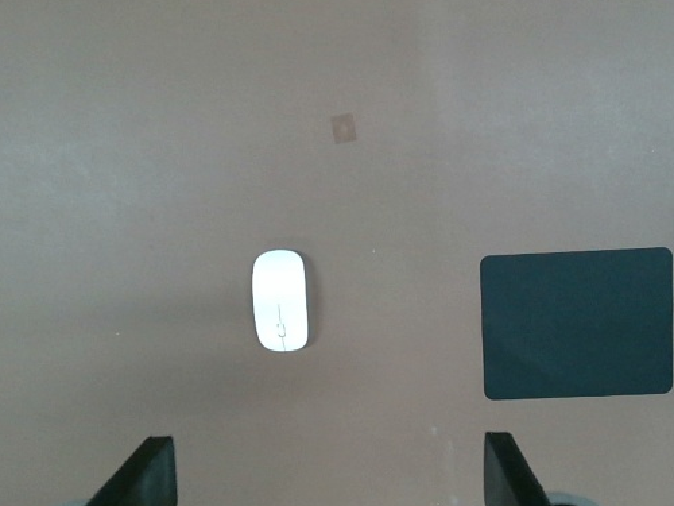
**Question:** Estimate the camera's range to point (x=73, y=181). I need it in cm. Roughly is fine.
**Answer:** Looking through the camera, point (x=73, y=181) is about 60 cm away.

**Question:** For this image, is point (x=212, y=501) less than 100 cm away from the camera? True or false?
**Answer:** True

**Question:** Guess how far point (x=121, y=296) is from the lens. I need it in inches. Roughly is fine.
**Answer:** From the lens, point (x=121, y=296) is about 24 in away.

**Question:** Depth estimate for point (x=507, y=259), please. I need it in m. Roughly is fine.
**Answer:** Point (x=507, y=259) sits 0.56 m from the camera.

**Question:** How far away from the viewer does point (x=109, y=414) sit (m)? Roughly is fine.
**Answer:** Point (x=109, y=414) sits 0.63 m from the camera.

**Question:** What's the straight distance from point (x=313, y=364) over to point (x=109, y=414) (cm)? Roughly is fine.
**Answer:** The vector from point (x=313, y=364) to point (x=109, y=414) has a length of 25 cm.

